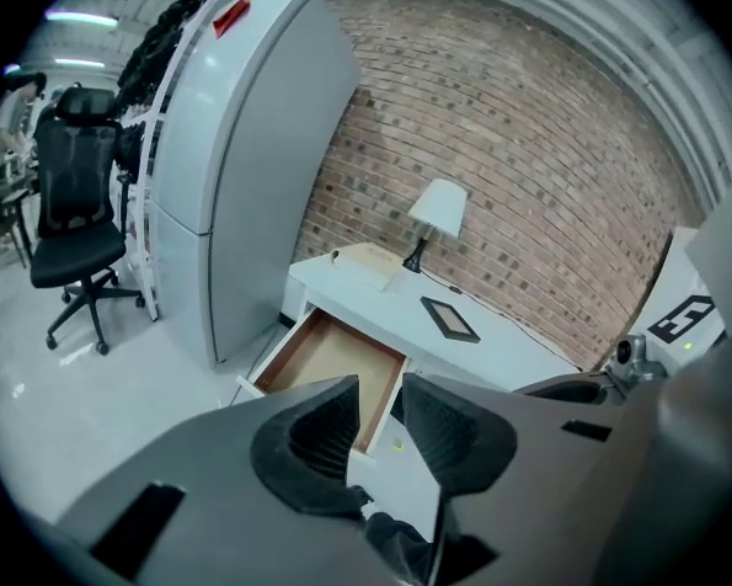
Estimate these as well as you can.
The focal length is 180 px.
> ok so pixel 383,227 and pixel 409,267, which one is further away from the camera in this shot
Pixel 383,227.
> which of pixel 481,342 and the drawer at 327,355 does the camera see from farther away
The drawer at 327,355.
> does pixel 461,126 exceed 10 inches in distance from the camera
Yep.
